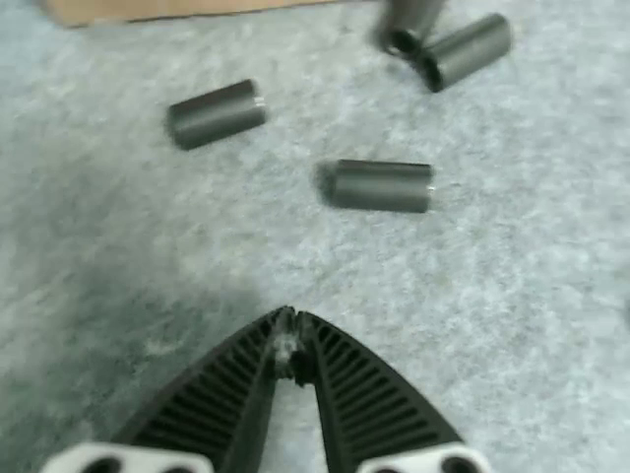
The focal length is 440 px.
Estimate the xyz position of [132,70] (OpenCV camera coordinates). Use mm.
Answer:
(-83, -72, 192)

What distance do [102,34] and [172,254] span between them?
0.112 meters

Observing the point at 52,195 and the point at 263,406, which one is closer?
the point at 263,406

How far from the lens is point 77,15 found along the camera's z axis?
0.631 feet

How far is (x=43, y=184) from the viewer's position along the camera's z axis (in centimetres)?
17.4

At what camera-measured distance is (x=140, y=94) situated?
0.616 ft

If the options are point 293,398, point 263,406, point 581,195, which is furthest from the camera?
point 581,195

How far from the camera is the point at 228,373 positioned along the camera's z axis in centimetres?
9.7

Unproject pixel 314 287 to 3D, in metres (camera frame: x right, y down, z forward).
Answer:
(-0.004, 0.018, 0.157)

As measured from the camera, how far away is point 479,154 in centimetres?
17.3

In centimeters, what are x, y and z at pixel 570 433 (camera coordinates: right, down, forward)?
(7.7, 6.2, 14.0)

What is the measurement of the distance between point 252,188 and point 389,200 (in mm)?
53

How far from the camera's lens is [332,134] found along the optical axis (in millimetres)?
179

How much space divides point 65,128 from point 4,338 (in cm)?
8.5

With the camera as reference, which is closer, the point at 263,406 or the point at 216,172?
the point at 263,406

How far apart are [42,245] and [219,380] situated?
0.112 m

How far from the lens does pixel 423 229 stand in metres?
0.164

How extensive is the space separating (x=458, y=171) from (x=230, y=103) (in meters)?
0.090

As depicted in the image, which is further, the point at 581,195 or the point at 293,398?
the point at 581,195

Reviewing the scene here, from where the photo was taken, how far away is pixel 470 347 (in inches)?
5.90

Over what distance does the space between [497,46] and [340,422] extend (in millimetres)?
159

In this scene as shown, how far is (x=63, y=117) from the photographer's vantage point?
18.5 centimetres

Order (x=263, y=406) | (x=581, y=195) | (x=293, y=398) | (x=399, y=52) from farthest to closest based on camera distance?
(x=399, y=52), (x=581, y=195), (x=293, y=398), (x=263, y=406)
